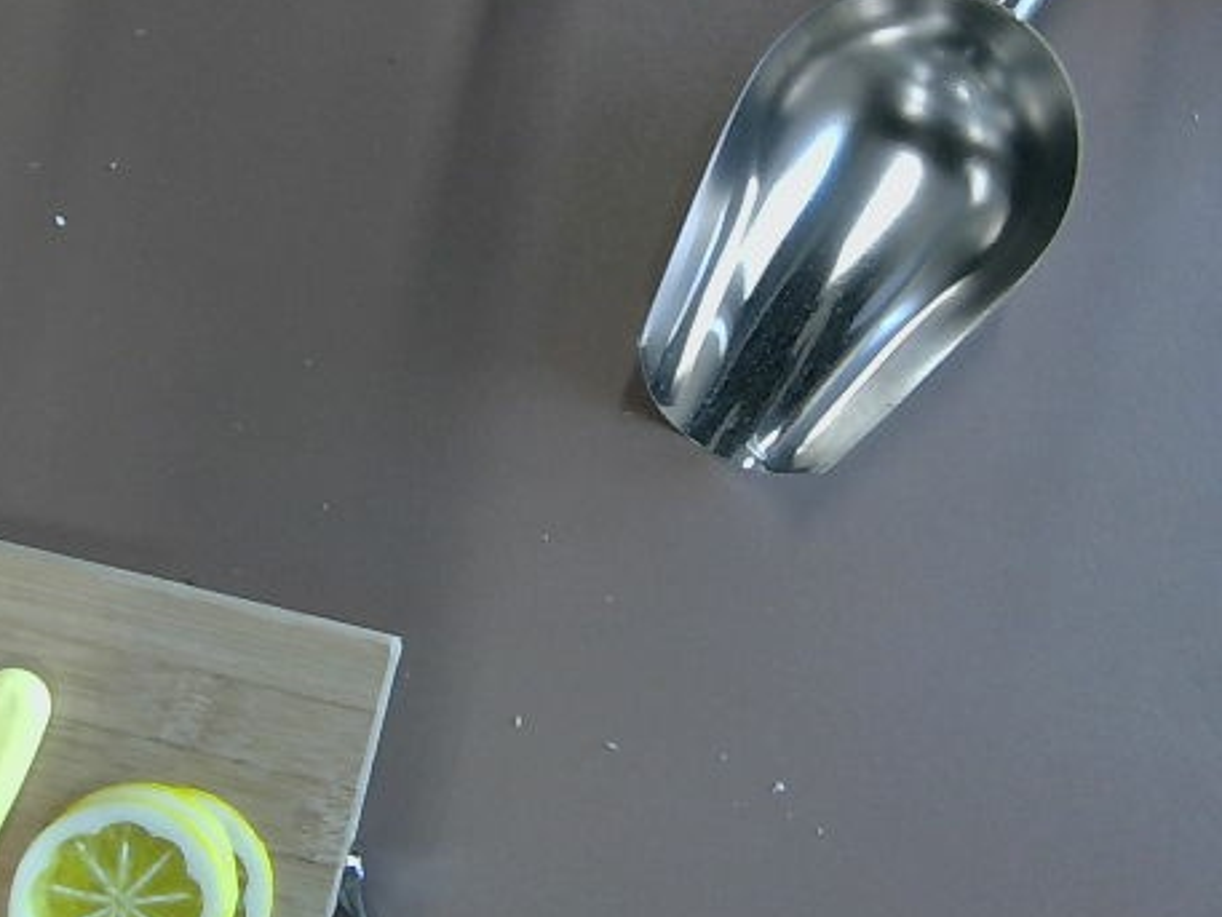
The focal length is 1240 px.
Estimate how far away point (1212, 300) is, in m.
0.387
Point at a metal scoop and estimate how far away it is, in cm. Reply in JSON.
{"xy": [862, 233], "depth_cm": 35.9}
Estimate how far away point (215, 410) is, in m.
0.374
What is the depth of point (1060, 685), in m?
0.376
